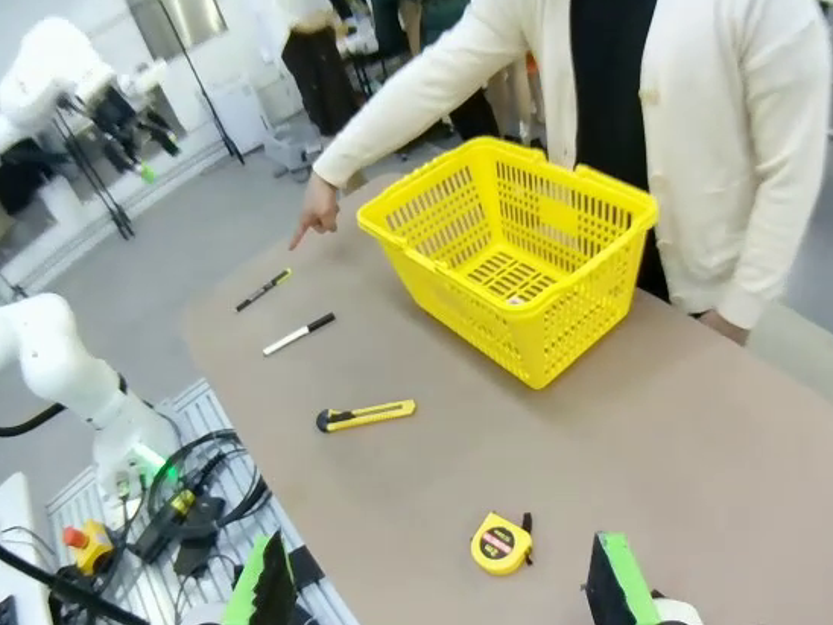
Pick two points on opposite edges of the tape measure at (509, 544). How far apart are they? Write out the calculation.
Real size ≈ 6.5 cm
Edge pixels: (471, 544), (531, 544)
Size in pixels = 531 − 471 = 60 px
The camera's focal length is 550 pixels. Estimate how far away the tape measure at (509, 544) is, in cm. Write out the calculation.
Depth = focal length × real size ÷ size in pixels = 550 × 6.5 ÷ 60 = 59.6 cm
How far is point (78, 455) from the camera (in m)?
2.211
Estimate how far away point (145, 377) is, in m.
2.426
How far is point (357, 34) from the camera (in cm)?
282.4
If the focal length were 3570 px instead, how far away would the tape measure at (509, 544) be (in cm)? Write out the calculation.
Depth = focal length × real size ÷ size in pixels = 3570 × 6.5 ÷ 60 = 386.8 cm
